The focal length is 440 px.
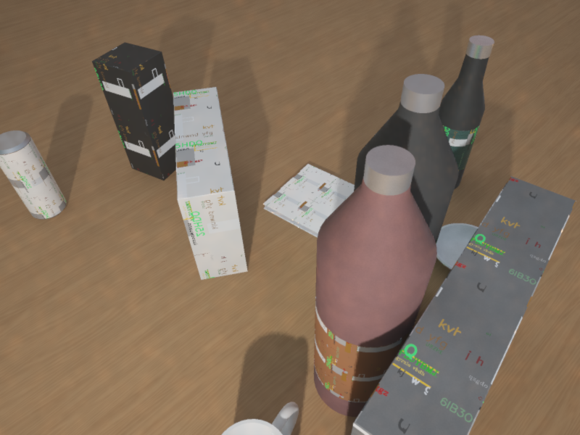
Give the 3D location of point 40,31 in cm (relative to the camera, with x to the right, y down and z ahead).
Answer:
(-66.5, -49.7, 117.0)

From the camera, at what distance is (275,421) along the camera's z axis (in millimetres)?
393

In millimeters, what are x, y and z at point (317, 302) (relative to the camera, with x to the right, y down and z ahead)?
(23, 71, 365)

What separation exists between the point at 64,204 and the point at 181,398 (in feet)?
1.262

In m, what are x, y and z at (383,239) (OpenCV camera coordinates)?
(0.060, 0.014, 0.284)

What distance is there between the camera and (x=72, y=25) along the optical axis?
119.1cm

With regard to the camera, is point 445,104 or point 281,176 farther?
point 281,176

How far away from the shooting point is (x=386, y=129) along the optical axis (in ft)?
1.179

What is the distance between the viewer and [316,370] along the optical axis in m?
0.453

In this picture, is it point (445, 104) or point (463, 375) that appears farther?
point (445, 104)

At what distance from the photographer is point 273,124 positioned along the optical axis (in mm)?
841

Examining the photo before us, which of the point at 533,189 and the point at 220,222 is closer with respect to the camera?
the point at 533,189

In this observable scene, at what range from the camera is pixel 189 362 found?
20.12 inches

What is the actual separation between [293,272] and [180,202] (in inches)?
7.51

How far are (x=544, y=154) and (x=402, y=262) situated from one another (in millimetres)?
606

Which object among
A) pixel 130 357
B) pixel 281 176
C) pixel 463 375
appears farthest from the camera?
pixel 281 176

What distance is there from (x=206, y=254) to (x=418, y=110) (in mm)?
331

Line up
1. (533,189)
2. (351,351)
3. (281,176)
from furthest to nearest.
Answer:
(281,176), (533,189), (351,351)

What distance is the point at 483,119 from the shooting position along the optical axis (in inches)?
32.78

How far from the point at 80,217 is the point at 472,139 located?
1.979 ft

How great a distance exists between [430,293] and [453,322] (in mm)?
260

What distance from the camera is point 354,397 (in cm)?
42.7

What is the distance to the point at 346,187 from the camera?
2.284ft
